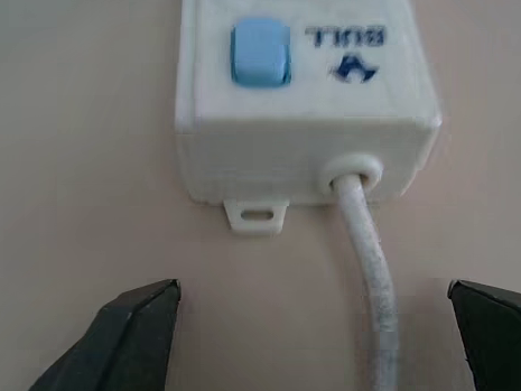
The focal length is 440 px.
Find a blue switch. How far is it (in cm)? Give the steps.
Position in the image: (261, 40)
Edge pixels: (231, 53), (289, 53)
Span in pixels = 289 - 231 = 58 px
True span ≈ 1.3 cm
Distance from the camera = focal length × true span / span in pixels = 440 × 1.3 / 58 = 9.9 cm
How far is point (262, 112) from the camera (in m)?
0.091
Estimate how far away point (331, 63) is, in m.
0.098
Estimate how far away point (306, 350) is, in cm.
10.0
